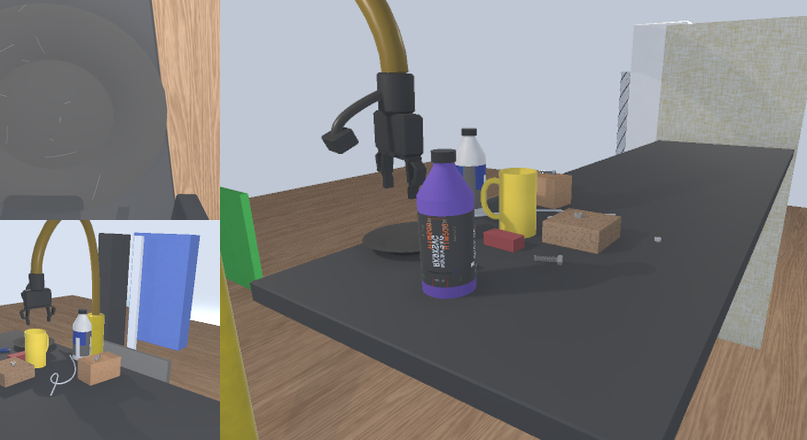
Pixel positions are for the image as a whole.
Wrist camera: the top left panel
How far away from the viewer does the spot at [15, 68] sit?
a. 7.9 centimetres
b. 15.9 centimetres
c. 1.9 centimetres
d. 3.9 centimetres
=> b
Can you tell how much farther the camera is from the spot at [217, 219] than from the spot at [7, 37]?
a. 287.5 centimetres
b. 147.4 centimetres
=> b
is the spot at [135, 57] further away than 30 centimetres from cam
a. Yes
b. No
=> b
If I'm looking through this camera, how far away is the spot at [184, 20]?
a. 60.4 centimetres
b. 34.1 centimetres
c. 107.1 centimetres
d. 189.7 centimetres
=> c
